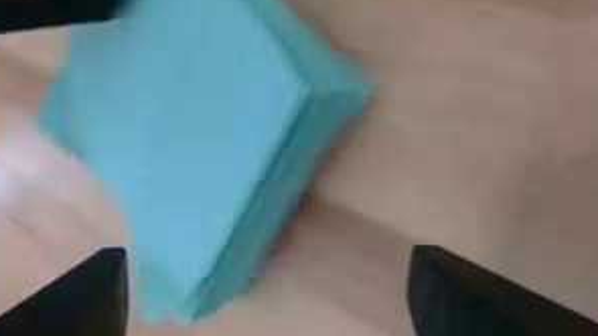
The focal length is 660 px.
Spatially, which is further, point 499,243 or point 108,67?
point 108,67

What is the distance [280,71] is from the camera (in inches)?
4.78

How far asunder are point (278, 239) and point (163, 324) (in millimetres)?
66

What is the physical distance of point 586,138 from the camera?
0.104 meters

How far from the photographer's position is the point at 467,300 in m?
0.090

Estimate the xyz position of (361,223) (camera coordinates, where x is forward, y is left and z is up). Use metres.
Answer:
(0.137, -0.012, -0.011)

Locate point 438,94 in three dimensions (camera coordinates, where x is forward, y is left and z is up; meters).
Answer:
(0.117, -0.023, 0.013)

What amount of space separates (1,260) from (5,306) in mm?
28

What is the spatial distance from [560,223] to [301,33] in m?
0.056

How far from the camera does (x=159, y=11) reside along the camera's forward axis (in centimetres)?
14.4

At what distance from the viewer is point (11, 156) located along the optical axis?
0.234 m

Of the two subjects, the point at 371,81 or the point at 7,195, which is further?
the point at 7,195

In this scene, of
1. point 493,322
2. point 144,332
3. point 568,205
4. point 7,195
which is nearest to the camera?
point 493,322

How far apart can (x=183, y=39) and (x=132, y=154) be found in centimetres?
3.4

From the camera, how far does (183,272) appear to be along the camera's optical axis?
0.491 feet

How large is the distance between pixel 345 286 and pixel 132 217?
0.055m

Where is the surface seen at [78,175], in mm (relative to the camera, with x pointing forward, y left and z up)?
(204, 72, -2)

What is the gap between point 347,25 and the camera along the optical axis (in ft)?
0.408

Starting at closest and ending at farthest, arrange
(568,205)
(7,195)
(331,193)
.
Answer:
(568,205) < (331,193) < (7,195)

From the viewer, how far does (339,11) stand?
12.4cm

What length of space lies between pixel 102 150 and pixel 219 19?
0.055 m

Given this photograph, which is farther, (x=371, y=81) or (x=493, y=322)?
(x=371, y=81)

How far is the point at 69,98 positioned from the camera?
173mm
